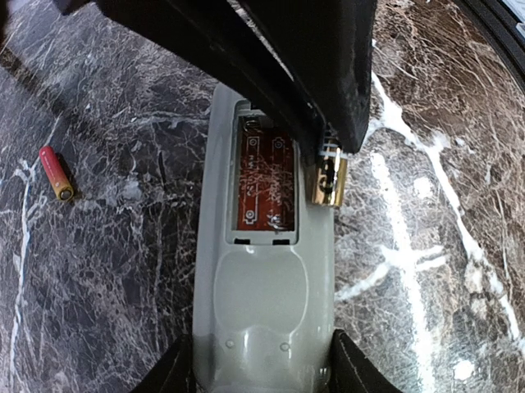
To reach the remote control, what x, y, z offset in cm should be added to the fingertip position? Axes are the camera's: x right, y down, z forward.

(0.0, -2.1, -0.9)

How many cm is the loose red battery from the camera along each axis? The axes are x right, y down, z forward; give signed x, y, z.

(-11.2, -1.4, 13.1)

